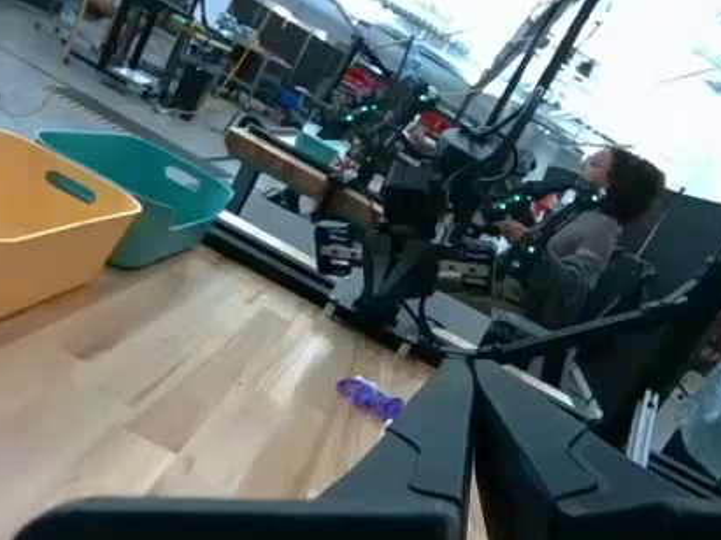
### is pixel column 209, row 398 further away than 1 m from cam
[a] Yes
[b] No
[b] No

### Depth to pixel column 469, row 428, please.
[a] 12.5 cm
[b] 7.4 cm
[b] 7.4 cm

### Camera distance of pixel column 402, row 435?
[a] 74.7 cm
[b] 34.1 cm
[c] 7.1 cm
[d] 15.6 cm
[c] 7.1 cm

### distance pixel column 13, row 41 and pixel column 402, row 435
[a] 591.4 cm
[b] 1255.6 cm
[a] 591.4 cm

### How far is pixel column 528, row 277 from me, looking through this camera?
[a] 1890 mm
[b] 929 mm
[a] 1890 mm

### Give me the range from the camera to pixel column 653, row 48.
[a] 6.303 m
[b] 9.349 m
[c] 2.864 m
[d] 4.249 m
[d] 4.249 m

